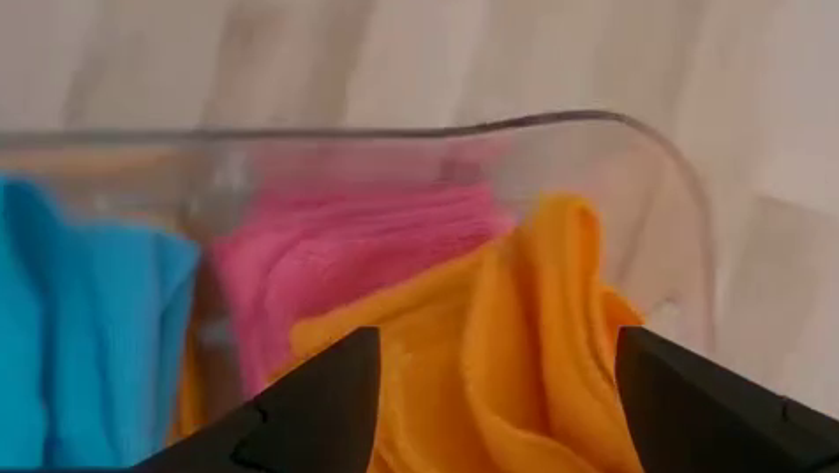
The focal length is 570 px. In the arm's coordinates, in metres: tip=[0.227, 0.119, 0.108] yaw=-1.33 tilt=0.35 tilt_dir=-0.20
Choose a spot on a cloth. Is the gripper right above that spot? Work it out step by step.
Cloth: pixel (44, 299)
Spot straight below the gripper: (457, 301)
Offset right in the picture ≈ -0.111 m
Offset up in the picture ≈ 0.004 m
Picture right, in the arm's axes = (cos(yaw), sin(yaw)) = (cos(-1.33), sin(-1.33)) = (0.238, -0.971)
Picture up, in the arm's axes = (-sin(yaw), cos(yaw)) = (0.971, 0.238)
Move = offset right · picture right + offset up · picture up = -0.111 · (0.238, -0.971) + 0.004 · (0.971, 0.238) = (-0.023, 0.109) m
New position = tip + move = (0.227, 0.119) + (-0.023, 0.109) = (0.204, 0.228) m
Length of the move = √((-0.023)² + 0.109²) = 0.111 m
Lined up (within 0.02 m)? 0.111 ≥ 0.02, so no
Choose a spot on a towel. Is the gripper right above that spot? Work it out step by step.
Towel: pixel (326, 246)
Spot straight below the gripper: (457, 301)
Offset right in the picture ≈ -0.039 m
Offset up in the picture ≈ 0.016 m
Picture right, in the arm's axes = (cos(yaw), sin(yaw)) = (cos(-1.33), sin(-1.33)) = (0.238, -0.971)
Picture up, in the arm's axes = (-sin(yaw), cos(yaw)) = (0.971, 0.238)
Move = offset right · picture right + offset up · picture up = -0.039 · (0.238, -0.971) + 0.016 · (0.971, 0.238) = (0.006, 0.042) m
New position = tip + move = (0.227, 0.119) + (0.006, 0.042) = (0.233, 0.161) m
Length of the move = √(0.006² + 0.042²) = 0.042 m
Lined up (within 0.02 m)? 0.042 ≥ 0.02, so no
